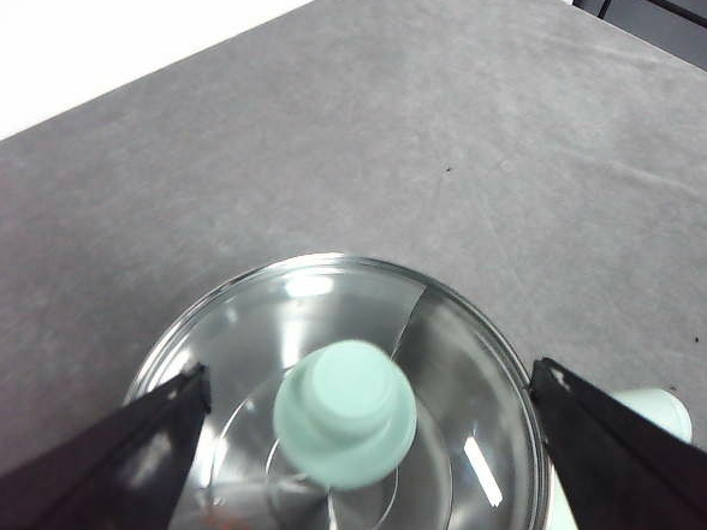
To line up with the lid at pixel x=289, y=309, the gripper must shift left.
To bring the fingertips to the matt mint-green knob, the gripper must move one centimetre left, four centimetres down and four centimetres forward.
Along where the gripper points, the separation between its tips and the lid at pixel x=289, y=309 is eleven centimetres.
